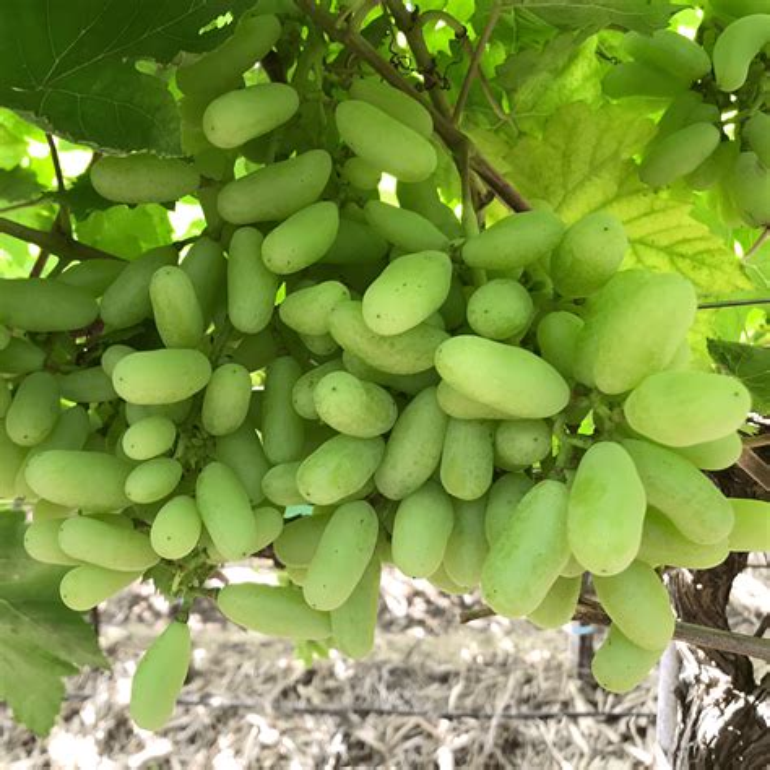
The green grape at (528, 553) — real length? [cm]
3.1 centimeters.
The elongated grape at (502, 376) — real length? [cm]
3.1 centimeters.
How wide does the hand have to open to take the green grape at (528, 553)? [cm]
1.5 centimeters.
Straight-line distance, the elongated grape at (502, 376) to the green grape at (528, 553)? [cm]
3.9 centimeters.
